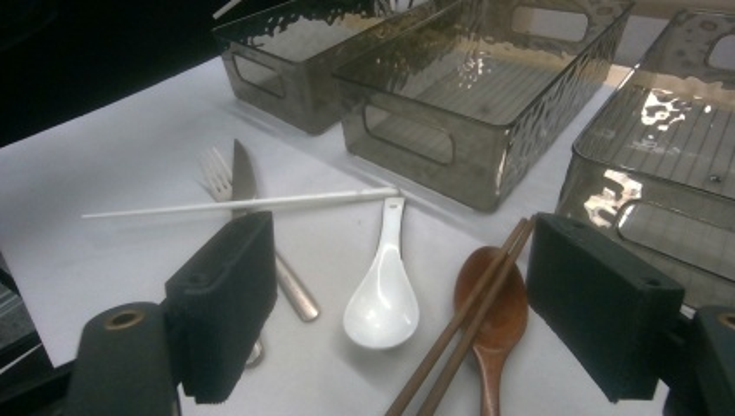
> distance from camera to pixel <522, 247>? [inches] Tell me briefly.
Along the camera's viewing axis, pixel <522, 247> is 9.2 inches out.
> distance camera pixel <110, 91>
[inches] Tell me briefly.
The camera sees pixel <110, 91> at a depth of 20.8 inches.
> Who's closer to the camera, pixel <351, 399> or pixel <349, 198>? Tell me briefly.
Comparing pixel <351, 399> with pixel <349, 198>, the nearer to the camera is pixel <351, 399>.
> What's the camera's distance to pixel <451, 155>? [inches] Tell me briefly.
Looking through the camera, pixel <451, 155> is about 10.9 inches away.
